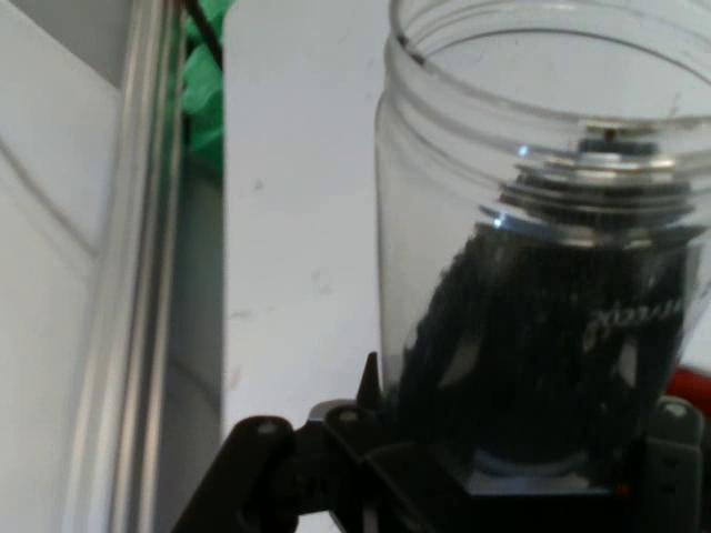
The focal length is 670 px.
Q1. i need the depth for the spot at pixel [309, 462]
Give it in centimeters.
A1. 13.0 cm.

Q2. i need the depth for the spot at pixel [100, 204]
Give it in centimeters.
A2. 77.1 cm.

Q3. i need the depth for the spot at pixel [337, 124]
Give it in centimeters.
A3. 59.3 cm.

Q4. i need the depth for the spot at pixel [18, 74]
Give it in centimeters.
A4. 75.3 cm.

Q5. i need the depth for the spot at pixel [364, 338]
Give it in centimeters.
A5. 47.1 cm.

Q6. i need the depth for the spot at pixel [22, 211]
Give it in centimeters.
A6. 68.9 cm.

